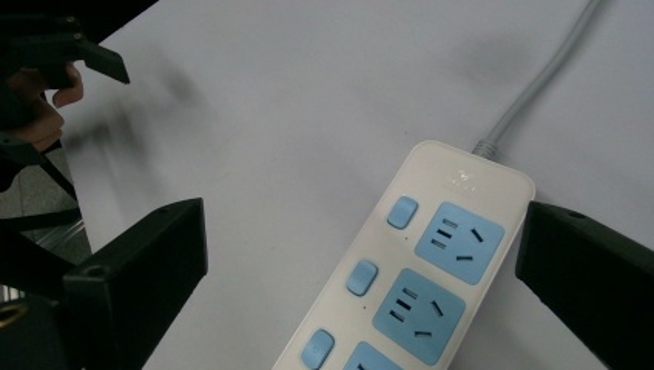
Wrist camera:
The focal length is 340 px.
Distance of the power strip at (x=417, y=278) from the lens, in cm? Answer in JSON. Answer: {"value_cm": 16.9}
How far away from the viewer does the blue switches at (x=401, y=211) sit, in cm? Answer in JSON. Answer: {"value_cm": 18.5}
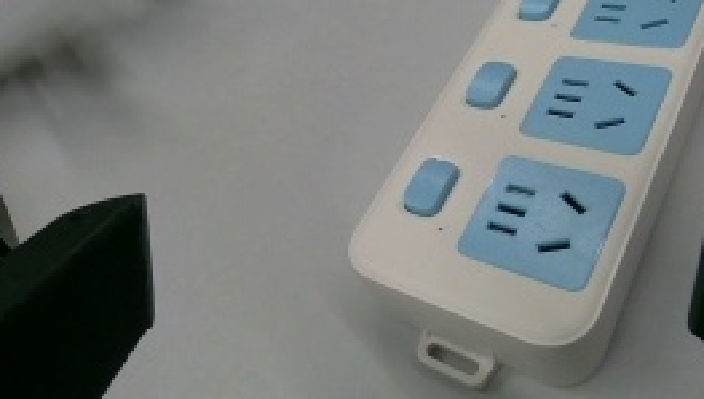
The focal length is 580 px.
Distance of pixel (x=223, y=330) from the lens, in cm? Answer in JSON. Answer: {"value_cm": 20.6}
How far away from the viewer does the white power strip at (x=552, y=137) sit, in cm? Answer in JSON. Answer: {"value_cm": 16.4}
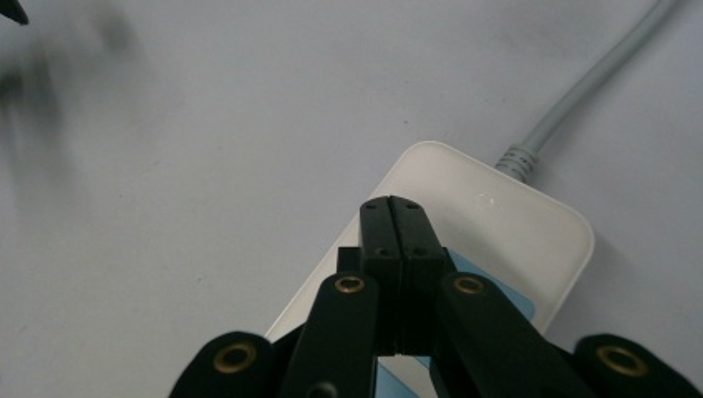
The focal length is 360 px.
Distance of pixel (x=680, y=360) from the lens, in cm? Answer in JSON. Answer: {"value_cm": 11.4}
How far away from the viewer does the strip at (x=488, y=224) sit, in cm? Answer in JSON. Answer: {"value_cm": 11.8}
